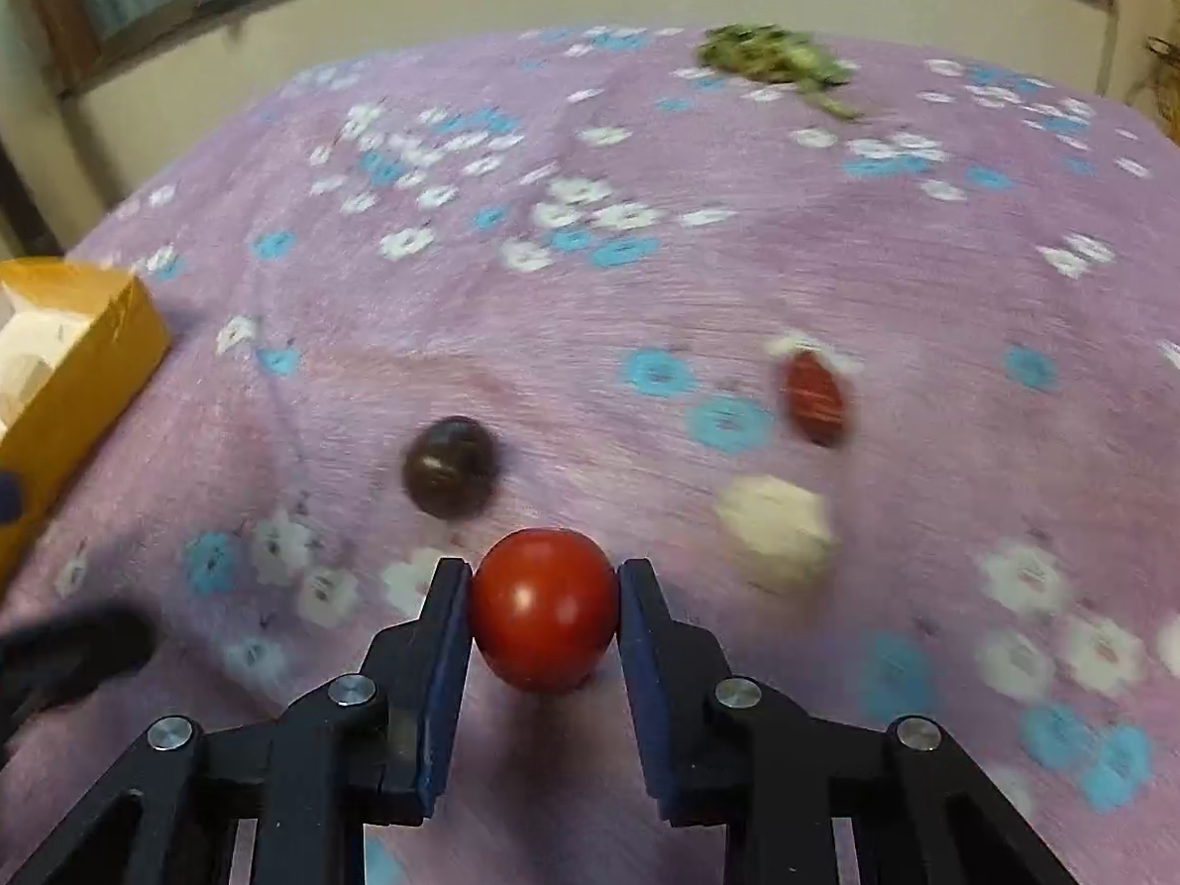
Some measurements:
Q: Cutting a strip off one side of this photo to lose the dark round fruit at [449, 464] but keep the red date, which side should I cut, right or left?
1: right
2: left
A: 2: left
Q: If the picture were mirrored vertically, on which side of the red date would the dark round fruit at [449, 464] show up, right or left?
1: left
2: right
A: 1: left
